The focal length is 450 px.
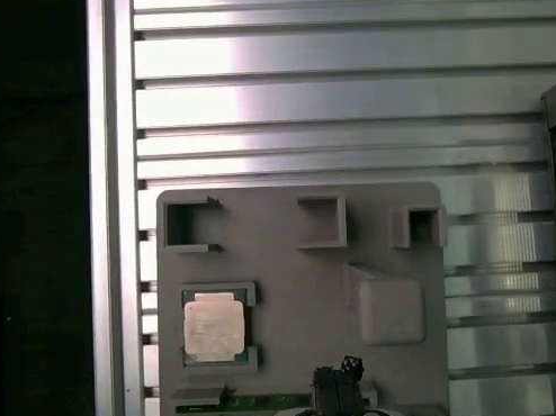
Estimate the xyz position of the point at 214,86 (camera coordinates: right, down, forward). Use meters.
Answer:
(-0.050, -0.097, 0.359)

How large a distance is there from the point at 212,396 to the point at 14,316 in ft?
3.65

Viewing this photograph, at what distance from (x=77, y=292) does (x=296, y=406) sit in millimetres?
1035

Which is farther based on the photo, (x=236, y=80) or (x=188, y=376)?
(x=236, y=80)

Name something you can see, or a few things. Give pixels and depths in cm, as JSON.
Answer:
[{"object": "tray", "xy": [287, 264], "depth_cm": 33.9}, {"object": "cpu", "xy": [215, 327], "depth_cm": 32.3}]

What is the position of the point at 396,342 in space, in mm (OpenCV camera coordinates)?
(53, 60, 196)

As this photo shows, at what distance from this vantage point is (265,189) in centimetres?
34.4

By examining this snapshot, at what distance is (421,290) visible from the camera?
0.649 feet

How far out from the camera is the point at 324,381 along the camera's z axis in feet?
0.49

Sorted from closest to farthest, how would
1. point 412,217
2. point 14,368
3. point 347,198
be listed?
point 412,217
point 347,198
point 14,368

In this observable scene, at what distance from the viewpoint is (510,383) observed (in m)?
0.33

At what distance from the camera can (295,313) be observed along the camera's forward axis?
33.6 cm

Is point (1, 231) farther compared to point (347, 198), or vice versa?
point (1, 231)

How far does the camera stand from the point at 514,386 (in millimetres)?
332

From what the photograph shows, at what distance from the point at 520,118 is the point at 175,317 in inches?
12.33

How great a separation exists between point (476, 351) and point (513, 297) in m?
0.05

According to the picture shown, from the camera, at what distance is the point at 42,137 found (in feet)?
4.05

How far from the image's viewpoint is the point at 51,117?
123.6cm
